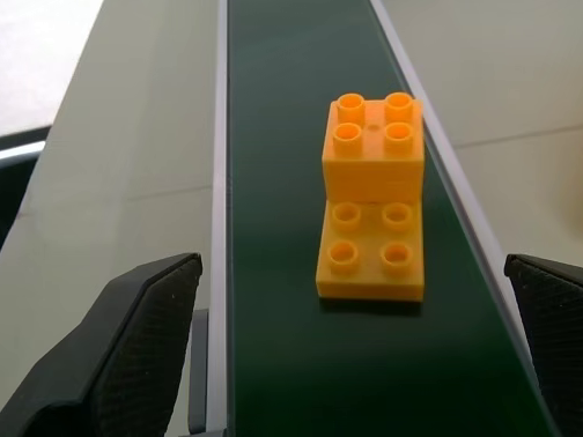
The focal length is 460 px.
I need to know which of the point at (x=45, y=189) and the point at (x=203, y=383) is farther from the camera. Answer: the point at (x=45, y=189)
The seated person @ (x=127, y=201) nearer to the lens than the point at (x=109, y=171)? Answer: not in frame
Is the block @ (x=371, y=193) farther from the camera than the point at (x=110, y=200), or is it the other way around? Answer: the point at (x=110, y=200)
